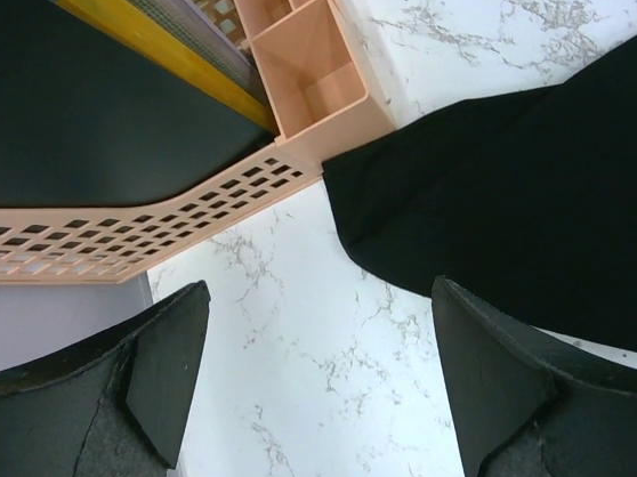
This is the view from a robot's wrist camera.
- the spot at (264,299) depth from viewpoint: 0.393 m
- the spot at (206,354) ↔ the spot at (432,145) distance: 0.270 m
- measured depth of the spot at (207,457): 0.403 m
